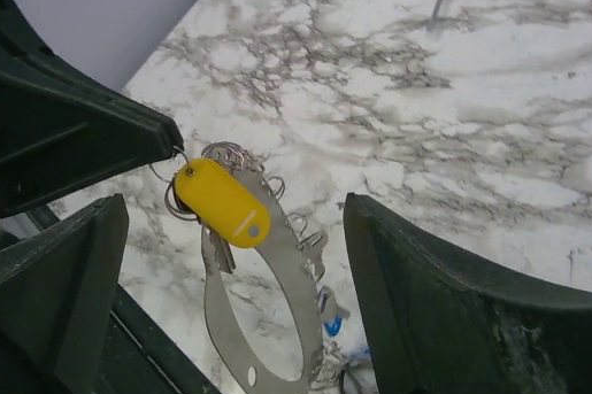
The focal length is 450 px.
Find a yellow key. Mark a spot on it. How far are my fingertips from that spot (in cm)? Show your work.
Where the fingertips would meet: at (232, 206), depth ≈ 14.9 cm
Yellow key: at (225, 206), depth ≈ 19.4 cm
Ahead = object depth - fingertip depth = 19.4 - 14.9 = 4.5 cm
Right of the fingertips ≈ -0.5 cm
Down from the fingertips ≈ 0.6 cm
Distance = √(ahead² + right² + down²) = √(4.5² + (-0.5)² + 0.6²) = 4.6 cm
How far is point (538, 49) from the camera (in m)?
0.44
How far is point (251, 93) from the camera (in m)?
0.63
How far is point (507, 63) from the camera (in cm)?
45.3
